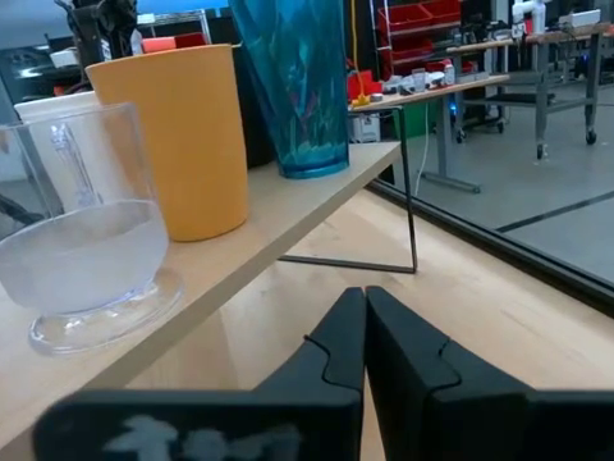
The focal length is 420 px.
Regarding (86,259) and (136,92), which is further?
(136,92)

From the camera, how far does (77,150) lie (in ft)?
0.509

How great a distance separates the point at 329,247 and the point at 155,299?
0.385 m

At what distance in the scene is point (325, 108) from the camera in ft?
1.090

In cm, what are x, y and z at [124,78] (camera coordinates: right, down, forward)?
(-9.4, -7.8, 21.6)

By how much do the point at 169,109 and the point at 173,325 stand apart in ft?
0.378

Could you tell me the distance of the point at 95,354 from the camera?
0.156 metres

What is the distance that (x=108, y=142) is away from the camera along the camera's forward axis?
0.162 meters

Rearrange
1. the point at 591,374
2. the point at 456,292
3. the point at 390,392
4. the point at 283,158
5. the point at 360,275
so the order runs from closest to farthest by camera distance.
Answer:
the point at 390,392, the point at 591,374, the point at 283,158, the point at 456,292, the point at 360,275

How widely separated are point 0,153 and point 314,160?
0.757 feet

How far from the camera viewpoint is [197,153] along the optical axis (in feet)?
0.772

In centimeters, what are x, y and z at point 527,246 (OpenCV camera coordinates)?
(23.9, 1.7, 43.9)

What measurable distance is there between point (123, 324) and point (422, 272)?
35.4 centimetres

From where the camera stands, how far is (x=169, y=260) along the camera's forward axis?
9.32 inches

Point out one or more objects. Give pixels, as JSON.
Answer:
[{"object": "clear cup", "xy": [70, 218]}]

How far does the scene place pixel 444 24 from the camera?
13.723 feet

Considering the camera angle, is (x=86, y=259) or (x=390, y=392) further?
(x=86, y=259)

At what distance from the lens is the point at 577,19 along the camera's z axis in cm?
332.8
